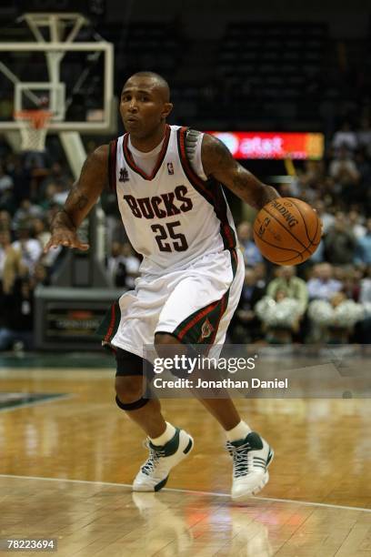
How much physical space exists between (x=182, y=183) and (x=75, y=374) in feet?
23.2

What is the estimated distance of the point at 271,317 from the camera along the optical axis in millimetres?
13008

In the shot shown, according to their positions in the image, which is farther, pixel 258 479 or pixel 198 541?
pixel 258 479

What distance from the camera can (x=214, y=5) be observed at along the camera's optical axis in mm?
25219

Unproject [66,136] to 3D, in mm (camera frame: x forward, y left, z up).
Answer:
(14641, 1734, 2066)

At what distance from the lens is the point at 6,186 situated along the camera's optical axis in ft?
62.1

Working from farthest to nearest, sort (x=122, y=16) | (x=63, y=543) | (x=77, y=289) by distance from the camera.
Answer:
(x=122, y=16), (x=77, y=289), (x=63, y=543)

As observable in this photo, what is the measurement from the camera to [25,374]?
1147cm

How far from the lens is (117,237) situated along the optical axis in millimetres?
17766

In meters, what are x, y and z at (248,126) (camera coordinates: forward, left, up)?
(21.53, -1.36, 3.27)

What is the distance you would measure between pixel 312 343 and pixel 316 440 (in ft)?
20.7

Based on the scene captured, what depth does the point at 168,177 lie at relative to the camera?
4793mm

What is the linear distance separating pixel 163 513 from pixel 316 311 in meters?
8.79

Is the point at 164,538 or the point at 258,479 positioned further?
the point at 258,479

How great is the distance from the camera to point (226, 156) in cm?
475

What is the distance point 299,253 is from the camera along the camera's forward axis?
4754 mm

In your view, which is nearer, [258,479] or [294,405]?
[258,479]

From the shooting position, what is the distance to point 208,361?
15.5ft

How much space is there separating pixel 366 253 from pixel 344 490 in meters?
10.2

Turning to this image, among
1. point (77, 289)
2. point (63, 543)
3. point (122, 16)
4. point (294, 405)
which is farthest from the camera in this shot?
point (122, 16)

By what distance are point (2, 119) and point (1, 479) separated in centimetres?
914

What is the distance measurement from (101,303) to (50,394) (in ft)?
15.4

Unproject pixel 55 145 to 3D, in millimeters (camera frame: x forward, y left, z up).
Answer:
(20906, 2723, 2780)
